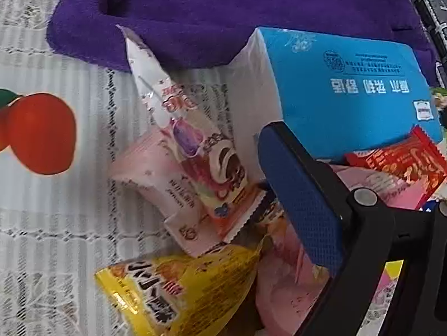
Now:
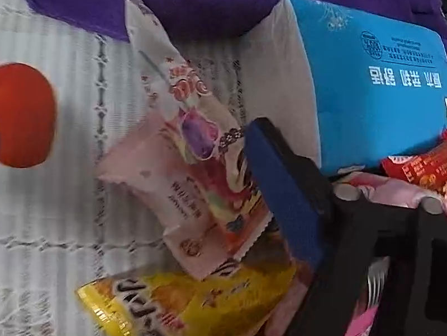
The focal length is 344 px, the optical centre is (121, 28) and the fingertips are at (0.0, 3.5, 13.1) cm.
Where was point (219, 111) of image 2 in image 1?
[203, 120]
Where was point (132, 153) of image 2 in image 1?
[137, 159]
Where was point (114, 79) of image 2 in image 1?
[122, 104]
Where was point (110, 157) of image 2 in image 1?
[120, 163]
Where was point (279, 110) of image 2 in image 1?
[255, 120]
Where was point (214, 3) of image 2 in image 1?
[201, 38]
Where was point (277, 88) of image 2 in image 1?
[253, 103]
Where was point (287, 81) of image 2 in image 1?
[259, 96]
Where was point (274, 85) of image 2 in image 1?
[251, 101]
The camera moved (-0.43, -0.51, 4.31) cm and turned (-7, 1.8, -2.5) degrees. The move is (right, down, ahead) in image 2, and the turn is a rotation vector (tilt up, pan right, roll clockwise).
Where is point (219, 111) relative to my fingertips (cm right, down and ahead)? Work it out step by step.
In image 1: (203, 120)
Lens distortion: small
Corrected for the turn = (203, 120) rotated by (7, -1.8, 2.5) degrees = (187, 79)
Parallax in x = 187 - 219 = -32 px
Pixels from centre = 187 - 121 = 66 px
Depth = (focal length * move right - pixels from centre * move ahead) / parallax = (344 * (-0.43) - 66 * 4.31) / (-32) = (-147.92 - 284.46) / (-32) = -432.38 / (-32) = 13.5 cm
Right of the camera: about 4.0 cm
Down from the camera: about 3.4 cm
From the fingertips = (right, down, depth) - fingertips = (4.0, 3.4, 13.5) - (0.0, 3.5, 13.1) = (4.0, -0.1, 0.4) cm
Would closing now pinch that exact spot? maybe
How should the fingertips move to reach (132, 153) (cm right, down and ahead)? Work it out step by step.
In image 1: (137, 159)
Lens distortion: small
Corrected for the turn = (137, 159) rotated by (7, -1.8, 2.5) degrees = (121, 113)
Parallax in y = 113 - 153 = -40 px
Pixels from centre = 113 - 28 = 85 px
Depth = (focal length * move down - pixels from centre * move ahead) / parallax = (344 * (-0.51) - 85 * 4.31) / (-40) = (-175.44 - 366.35) / (-40) = -541.79 / (-40) = 13.5 cm
Right of the camera: about 0.4 cm
Down from the camera: about 5.2 cm
From the fingertips = (right, down, depth) - fingertips = (0.4, 5.2, 13.5) - (0.0, 3.5, 13.1) = (0.4, 1.7, 0.4) cm
Would closing now pinch that exact spot? maybe
